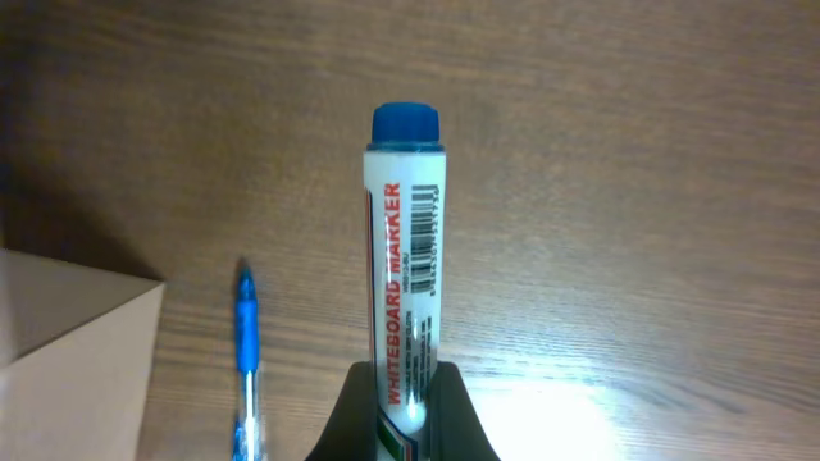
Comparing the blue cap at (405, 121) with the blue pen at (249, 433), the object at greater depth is the blue pen.
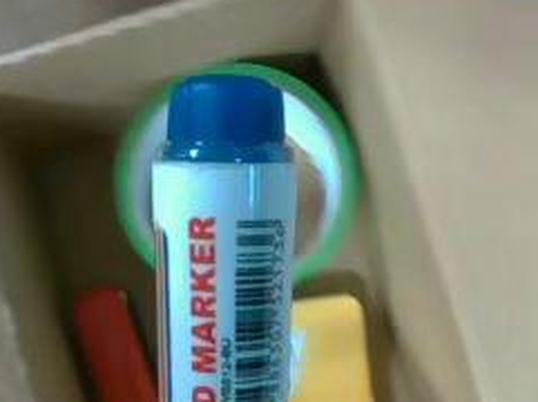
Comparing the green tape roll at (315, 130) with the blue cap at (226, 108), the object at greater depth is the green tape roll.
